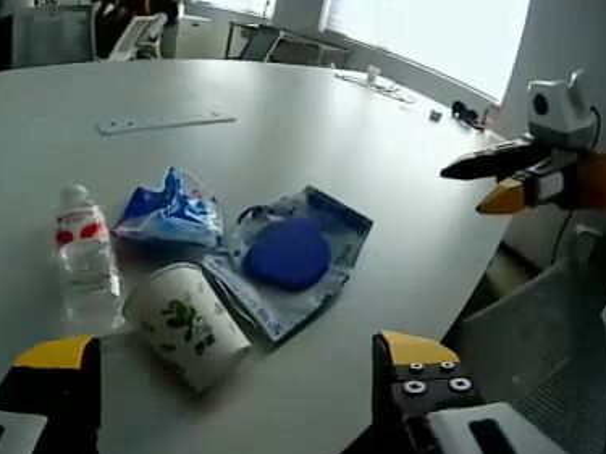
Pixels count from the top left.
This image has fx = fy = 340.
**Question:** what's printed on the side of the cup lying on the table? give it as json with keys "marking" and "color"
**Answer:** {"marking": "leafy plant design", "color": "green"}

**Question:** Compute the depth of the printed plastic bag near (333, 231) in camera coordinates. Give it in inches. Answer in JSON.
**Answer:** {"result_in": 16.2}

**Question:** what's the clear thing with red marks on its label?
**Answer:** a plastic bottle

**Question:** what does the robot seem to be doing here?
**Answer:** picking up or sorting tabletop items

